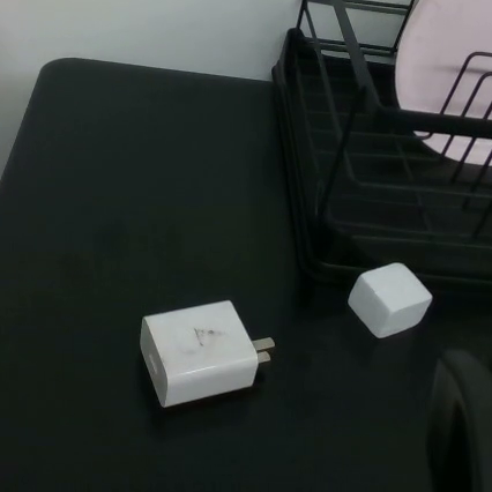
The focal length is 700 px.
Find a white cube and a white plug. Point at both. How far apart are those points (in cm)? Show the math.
White cube: at (389, 298), depth ≈ 42.7 cm
White plug: at (200, 352), depth ≈ 37.0 cm
Offset in the image plane ≈ 11.6 cm
Depth offset = 42.7 − 37.0 = 5.7 cm
Total distance = √(offset in the image plane² + depth offset²) = √(11.6² + 5.7²) = 12.9 cm
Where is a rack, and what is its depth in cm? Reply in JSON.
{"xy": [377, 198], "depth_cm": 53.2}
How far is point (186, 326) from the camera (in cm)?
38.3
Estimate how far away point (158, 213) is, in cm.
50.2
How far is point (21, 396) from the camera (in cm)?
36.5
